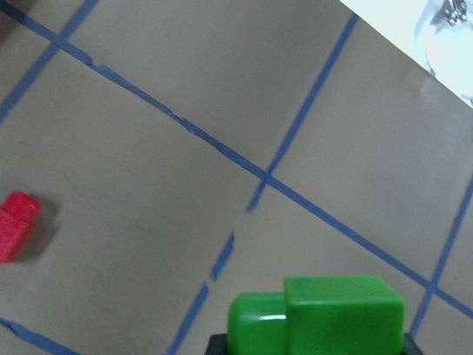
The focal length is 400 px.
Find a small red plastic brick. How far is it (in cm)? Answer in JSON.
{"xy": [20, 209], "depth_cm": 33.8}
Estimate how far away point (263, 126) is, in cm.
43.7
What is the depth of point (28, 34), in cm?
37.3
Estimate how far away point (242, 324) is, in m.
0.135
